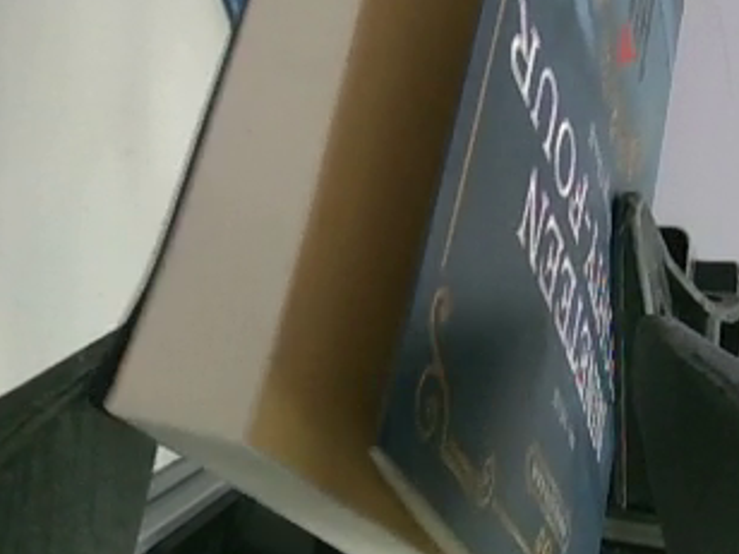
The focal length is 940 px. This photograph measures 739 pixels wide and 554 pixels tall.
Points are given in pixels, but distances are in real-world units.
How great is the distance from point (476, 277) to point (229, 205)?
0.036m

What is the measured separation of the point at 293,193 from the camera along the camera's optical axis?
10.4cm

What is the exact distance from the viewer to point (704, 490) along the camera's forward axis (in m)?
0.111

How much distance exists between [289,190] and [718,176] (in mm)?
757

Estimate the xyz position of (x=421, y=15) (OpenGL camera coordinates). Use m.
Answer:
(0.007, 0.035, -0.125)

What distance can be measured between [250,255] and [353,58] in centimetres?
2.7

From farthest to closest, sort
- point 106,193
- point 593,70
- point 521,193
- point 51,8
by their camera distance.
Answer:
1. point 106,193
2. point 51,8
3. point 593,70
4. point 521,193

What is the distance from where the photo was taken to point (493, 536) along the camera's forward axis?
13.6 cm

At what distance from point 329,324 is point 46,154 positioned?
327 mm

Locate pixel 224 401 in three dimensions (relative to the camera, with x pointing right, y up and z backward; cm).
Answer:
(-1.5, -1.3, -9.7)

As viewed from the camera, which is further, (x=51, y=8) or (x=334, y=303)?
(x=51, y=8)

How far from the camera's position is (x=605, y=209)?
19.9 centimetres

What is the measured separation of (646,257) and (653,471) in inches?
3.64

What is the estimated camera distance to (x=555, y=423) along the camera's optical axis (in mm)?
165

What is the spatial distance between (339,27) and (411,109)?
0.017 m

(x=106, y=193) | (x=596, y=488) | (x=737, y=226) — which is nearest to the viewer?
(x=596, y=488)

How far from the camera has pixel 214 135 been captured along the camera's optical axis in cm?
11.0

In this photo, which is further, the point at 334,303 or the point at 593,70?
the point at 593,70

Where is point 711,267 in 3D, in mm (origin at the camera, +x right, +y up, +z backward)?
(128, 4, -348)

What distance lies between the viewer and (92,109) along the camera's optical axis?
42.8 cm

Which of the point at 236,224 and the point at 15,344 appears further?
the point at 15,344

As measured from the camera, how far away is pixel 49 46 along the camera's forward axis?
1.289ft

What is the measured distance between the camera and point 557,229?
0.527ft
